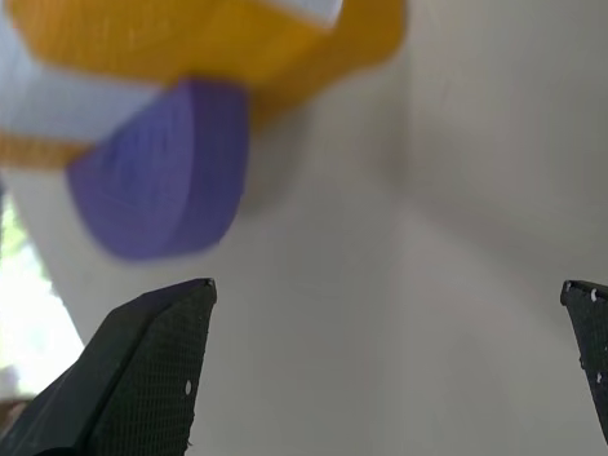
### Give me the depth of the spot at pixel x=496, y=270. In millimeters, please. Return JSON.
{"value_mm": 155}

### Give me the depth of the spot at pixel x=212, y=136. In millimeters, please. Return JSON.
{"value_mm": 171}

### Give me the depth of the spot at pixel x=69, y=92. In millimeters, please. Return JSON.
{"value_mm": 165}

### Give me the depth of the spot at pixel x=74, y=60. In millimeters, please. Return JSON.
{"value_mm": 146}

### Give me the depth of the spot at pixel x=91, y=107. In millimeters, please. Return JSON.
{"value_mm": 178}

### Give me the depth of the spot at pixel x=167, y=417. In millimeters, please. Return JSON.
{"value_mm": 75}

